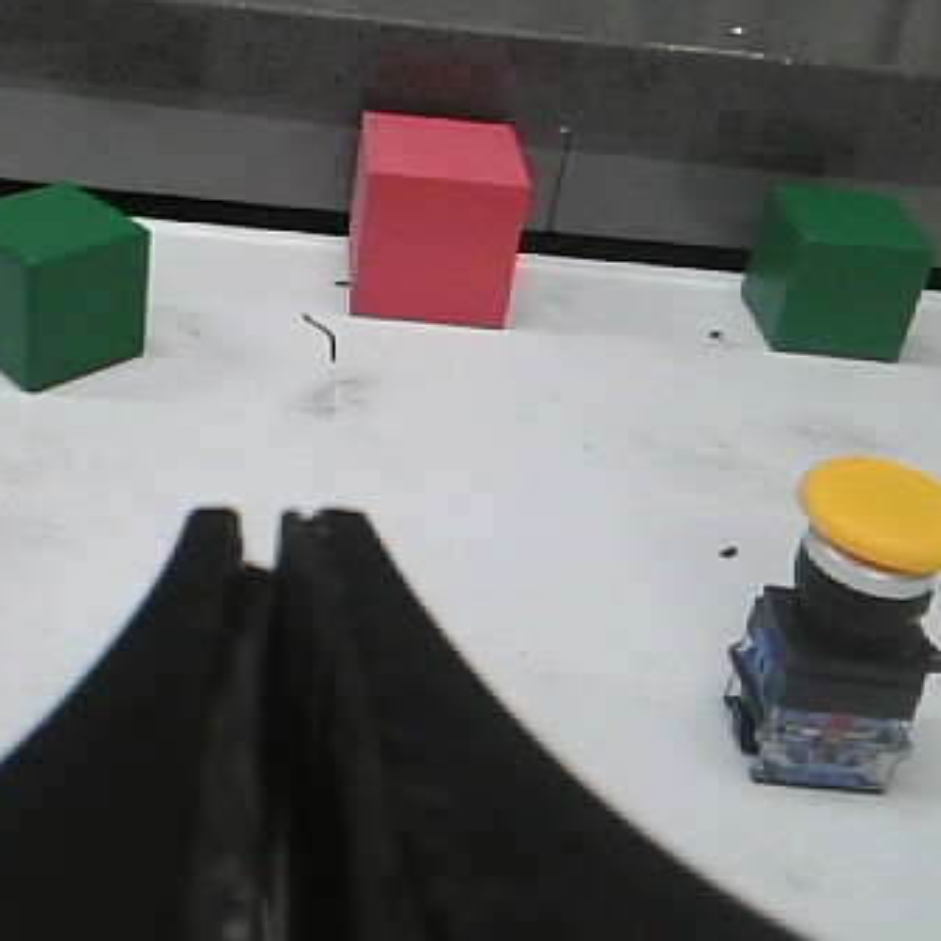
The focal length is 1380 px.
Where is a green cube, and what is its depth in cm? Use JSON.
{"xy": [49, 266], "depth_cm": 43.6}
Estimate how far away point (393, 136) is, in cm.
52.3
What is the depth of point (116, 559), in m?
0.385
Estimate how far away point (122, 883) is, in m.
0.063
